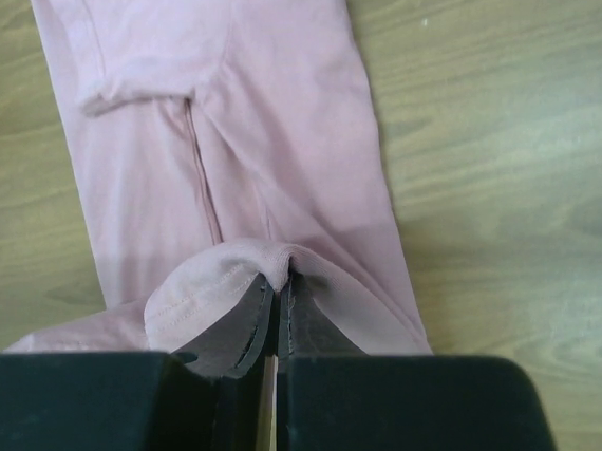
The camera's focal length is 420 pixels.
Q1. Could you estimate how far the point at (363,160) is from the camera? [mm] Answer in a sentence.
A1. Measured from the camera, the point at (363,160) is 244 mm away.

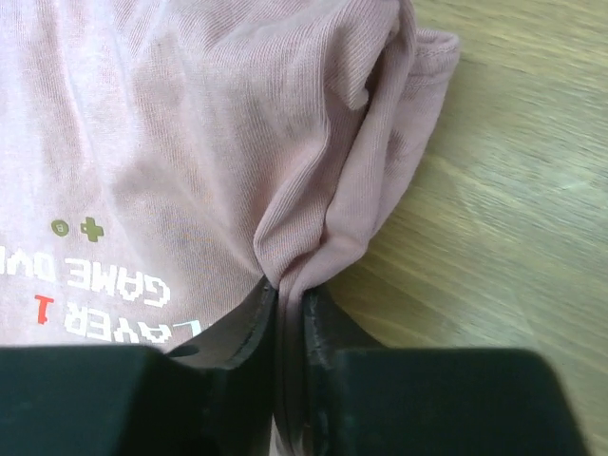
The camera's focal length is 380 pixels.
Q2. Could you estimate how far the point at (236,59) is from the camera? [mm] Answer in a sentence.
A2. Measured from the camera, the point at (236,59) is 109 mm away.

